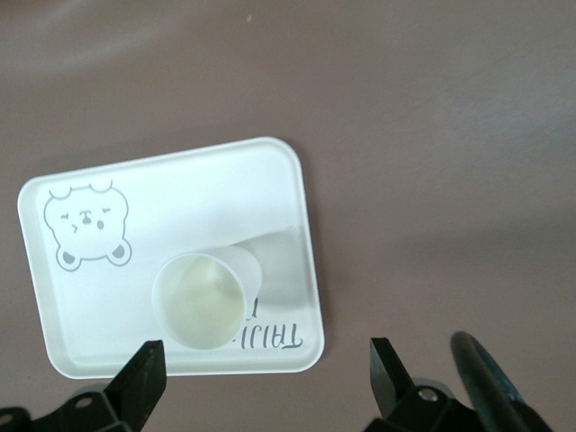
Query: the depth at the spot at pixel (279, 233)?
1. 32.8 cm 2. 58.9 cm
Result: 1
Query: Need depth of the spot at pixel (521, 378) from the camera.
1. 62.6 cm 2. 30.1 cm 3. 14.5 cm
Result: 2
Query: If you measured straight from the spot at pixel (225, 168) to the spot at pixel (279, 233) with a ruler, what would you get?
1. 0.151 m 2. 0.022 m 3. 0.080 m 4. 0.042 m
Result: 3
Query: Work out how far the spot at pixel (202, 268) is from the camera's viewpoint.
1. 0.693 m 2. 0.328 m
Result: 2
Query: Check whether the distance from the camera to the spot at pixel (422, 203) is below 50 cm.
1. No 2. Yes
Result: 2
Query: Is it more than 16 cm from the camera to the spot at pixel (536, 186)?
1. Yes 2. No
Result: 1
